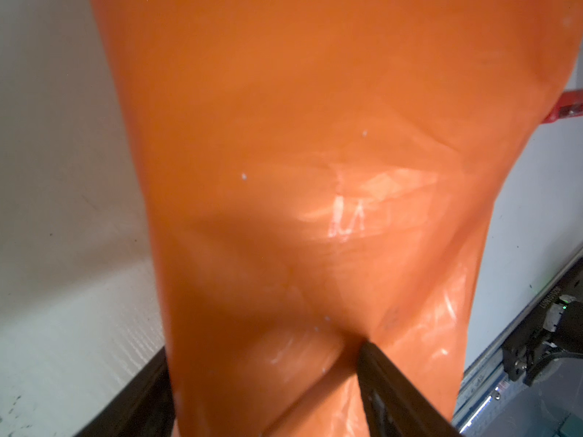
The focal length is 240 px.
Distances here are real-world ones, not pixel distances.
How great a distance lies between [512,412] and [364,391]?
0.487m

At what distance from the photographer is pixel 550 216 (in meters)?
0.321

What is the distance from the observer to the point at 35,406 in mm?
111

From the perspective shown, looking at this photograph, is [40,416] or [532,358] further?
[532,358]

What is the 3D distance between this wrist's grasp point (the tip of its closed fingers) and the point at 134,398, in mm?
46

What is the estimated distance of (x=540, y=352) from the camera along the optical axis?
0.350 m

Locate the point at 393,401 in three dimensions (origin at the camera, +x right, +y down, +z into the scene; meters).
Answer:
(0.028, 0.048, 0.072)

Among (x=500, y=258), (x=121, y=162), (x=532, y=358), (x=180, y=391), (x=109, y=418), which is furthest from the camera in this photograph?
(x=532, y=358)

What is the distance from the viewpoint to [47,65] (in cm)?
8.8

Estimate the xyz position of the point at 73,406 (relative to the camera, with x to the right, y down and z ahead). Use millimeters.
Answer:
(-115, 93, 119)

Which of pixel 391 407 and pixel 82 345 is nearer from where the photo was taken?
pixel 391 407

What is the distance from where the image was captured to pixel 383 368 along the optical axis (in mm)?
80

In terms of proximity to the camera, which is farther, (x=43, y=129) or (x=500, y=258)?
(x=500, y=258)

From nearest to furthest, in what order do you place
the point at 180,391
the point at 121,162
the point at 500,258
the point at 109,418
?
the point at 109,418, the point at 180,391, the point at 121,162, the point at 500,258

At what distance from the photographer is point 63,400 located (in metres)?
0.116

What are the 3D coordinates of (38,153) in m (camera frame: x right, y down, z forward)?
(-0.105, -0.025, 0.092)

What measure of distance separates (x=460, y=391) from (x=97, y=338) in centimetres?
38.7

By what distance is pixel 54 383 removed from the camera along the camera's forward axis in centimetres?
11.2

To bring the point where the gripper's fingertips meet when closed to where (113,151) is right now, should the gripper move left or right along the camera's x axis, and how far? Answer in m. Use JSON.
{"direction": "left", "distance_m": 0.072}

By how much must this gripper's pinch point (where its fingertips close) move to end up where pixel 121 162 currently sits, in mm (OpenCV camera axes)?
(-70, -75, 12)

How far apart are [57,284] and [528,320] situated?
1.628 feet

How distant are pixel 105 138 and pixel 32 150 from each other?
27mm

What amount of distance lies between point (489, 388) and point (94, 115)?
19.57 inches

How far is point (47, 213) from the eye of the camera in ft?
0.321

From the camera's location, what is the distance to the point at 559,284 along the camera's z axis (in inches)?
14.67

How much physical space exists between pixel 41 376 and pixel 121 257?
6.6 centimetres

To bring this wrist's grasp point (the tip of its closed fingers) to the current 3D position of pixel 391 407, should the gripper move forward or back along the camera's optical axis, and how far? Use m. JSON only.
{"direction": "back", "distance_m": 0.021}
